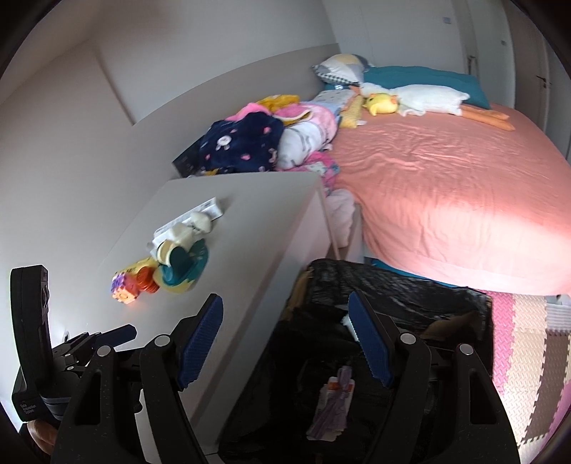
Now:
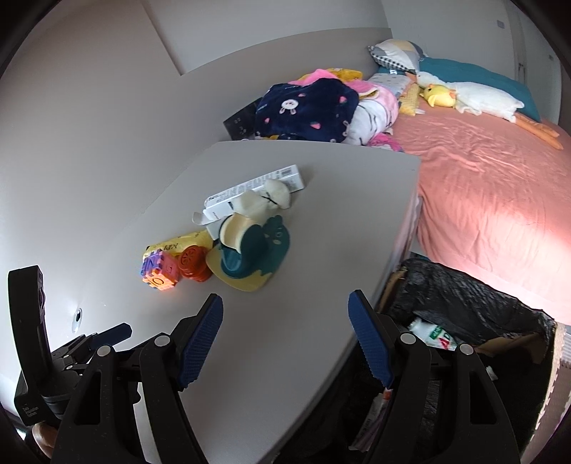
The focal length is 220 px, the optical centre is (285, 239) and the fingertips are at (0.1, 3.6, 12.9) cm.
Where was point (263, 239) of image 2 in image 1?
[189, 257]
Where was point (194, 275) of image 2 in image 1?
[147, 288]
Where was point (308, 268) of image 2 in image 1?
[219, 274]
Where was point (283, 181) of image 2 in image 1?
[204, 212]
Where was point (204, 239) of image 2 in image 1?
[152, 261]
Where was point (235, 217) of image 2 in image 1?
[165, 242]
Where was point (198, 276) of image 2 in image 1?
[150, 288]
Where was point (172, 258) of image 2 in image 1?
[132, 277]
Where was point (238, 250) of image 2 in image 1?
[168, 265]
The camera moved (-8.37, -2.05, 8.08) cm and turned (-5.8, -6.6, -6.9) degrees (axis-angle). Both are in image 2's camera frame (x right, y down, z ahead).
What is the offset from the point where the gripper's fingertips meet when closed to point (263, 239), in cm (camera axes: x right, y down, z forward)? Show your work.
Match in image 1: (189, 257)
Lens distortion: too large to triangulate
Estimated depth ~ 22.5 cm
Right of the camera = (x - centre x) * depth / focal length = (263 - 285) * 22.5 / 220 = -2.2 cm
Down from the camera = (y - centre y) * depth / focal length = (239 - 239) * 22.5 / 220 = 0.0 cm
Offset = (right, down, depth) - fingertips = (-2.2, 0.0, 22.5) - (0.1, 3.6, 12.9) = (-2.3, -3.6, 9.6) cm
Is that point where the fingertips would close? no
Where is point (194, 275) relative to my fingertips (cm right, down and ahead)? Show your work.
Match in image 1: (147, 288)
Lens distortion: too large to triangulate
Estimated depth ~ 23.2 cm
Right of the camera ~ -10.4 cm
Down from the camera ~ 4.0 cm
Offset = (right, down, depth) - fingertips = (-10.4, 4.0, 23.2) - (0.1, 3.6, 12.9) = (-10.5, 0.4, 10.3) cm
Is that point where the fingertips would close? no
